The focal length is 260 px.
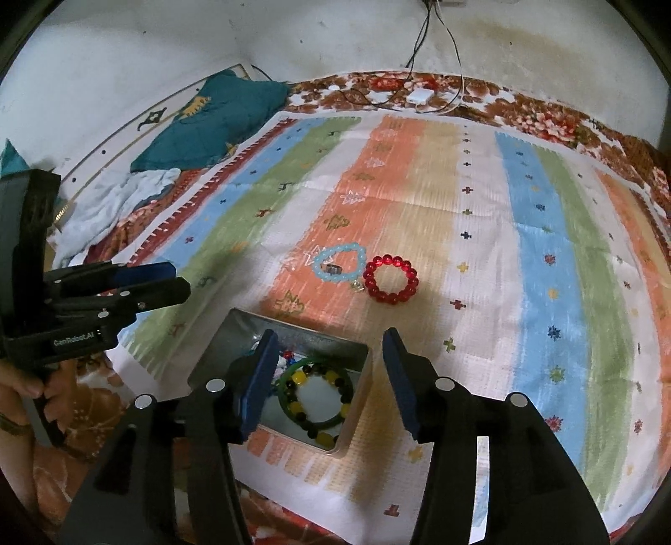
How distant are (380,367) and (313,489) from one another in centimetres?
14.0

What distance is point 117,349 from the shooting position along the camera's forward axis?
28.7 cm

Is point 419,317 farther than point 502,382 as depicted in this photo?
Yes

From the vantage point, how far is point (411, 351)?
0.247 meters

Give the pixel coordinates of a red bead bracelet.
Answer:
[390, 279]

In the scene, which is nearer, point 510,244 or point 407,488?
point 407,488

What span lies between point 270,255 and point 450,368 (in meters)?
0.278

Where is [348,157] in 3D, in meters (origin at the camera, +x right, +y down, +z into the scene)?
(0.030, -0.254, 0.515)

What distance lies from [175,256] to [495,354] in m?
0.507

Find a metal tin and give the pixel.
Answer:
(361,373)

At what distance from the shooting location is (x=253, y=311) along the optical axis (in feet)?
1.021

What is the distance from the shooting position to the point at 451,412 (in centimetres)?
6.2

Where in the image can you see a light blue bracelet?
[340, 264]

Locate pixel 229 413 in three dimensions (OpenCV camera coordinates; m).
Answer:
(-0.033, 0.044, 0.069)

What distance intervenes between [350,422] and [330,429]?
2.13 inches

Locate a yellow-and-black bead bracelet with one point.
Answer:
(321, 398)

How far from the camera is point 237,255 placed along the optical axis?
1.240 feet

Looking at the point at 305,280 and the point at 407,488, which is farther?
the point at 305,280

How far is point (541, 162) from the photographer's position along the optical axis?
0.427 m

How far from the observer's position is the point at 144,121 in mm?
638

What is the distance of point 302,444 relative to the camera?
6.04 inches
